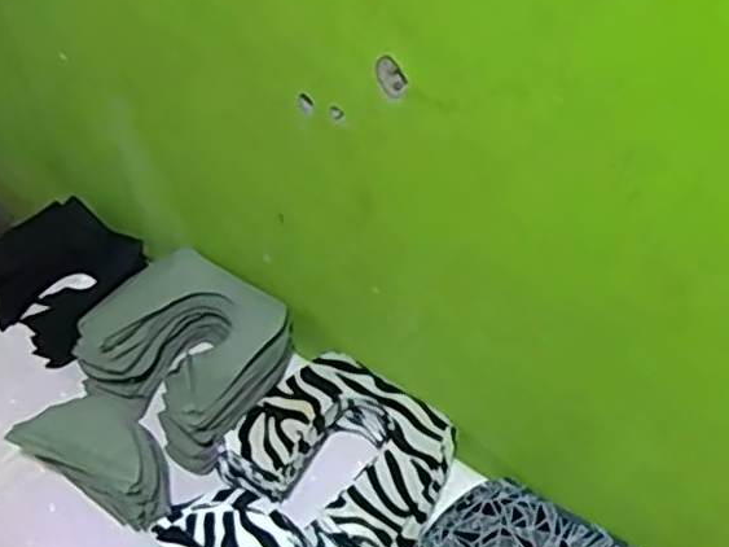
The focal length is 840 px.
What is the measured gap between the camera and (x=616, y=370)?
503 mm

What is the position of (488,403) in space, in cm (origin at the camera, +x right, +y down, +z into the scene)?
(9.3, 9.8, 62.2)

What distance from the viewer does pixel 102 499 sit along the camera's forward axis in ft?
2.11

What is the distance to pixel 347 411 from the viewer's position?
683 millimetres

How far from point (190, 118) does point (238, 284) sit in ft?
0.51

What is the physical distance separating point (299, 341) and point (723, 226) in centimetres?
42.9

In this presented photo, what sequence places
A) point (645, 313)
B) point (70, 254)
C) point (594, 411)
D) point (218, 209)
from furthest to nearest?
point (70, 254), point (218, 209), point (594, 411), point (645, 313)

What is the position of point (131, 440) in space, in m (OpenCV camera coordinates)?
(-0.176, 0.125, 0.615)

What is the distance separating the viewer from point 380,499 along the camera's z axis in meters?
0.61

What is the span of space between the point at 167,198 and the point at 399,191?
0.28 metres

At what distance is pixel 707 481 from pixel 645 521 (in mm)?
85

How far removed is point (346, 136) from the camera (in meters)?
0.52

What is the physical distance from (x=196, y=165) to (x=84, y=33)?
12.8cm

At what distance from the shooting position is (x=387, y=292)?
602 millimetres

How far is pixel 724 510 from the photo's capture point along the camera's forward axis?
53.2 cm

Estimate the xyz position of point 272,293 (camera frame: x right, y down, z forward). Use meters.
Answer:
(-0.078, 0.017, 0.706)

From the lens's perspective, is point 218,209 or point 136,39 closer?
point 136,39

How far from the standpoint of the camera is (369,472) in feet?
2.04

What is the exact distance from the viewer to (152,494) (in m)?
0.61

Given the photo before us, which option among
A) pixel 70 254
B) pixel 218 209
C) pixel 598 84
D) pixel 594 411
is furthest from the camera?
pixel 70 254

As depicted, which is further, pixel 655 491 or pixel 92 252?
pixel 92 252

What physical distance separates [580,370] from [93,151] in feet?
1.58

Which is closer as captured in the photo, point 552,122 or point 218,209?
point 552,122
